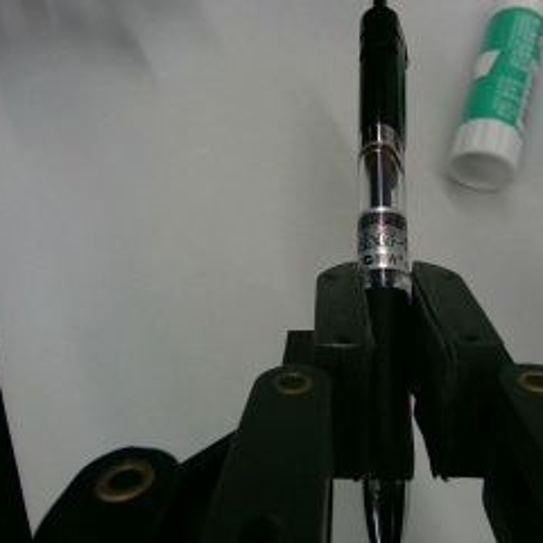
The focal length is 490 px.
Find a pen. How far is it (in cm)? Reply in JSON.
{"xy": [383, 170], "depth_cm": 9.9}
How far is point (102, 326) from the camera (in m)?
0.185
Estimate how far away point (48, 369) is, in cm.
18.0
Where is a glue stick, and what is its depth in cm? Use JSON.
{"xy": [503, 96], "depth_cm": 18.2}
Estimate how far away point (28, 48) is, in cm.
24.1
